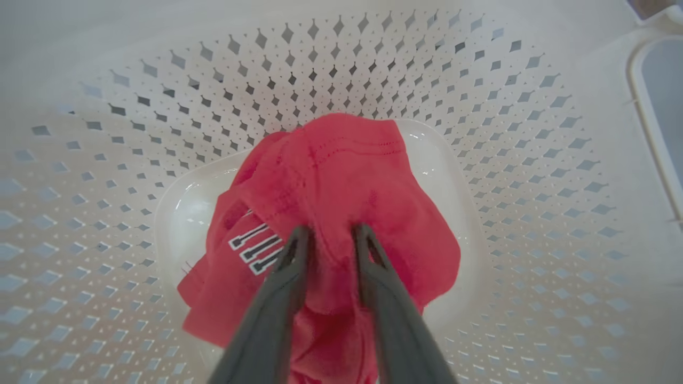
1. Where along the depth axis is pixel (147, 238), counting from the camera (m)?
0.193 m from the camera.
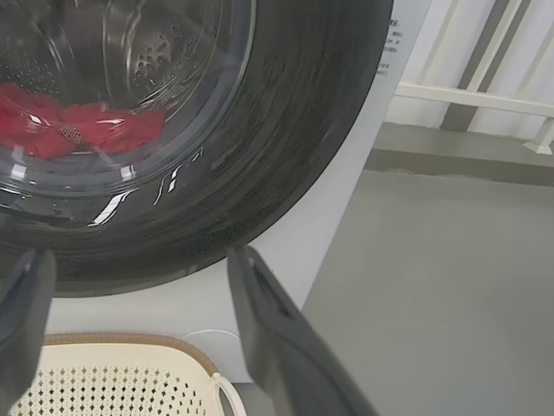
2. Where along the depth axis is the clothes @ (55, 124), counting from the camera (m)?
0.421 m from the camera.
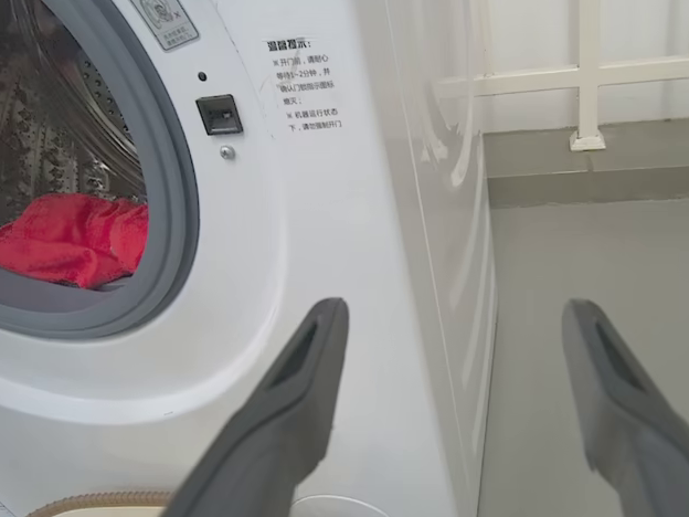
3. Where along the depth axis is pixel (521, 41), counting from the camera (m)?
1.155 m from the camera.
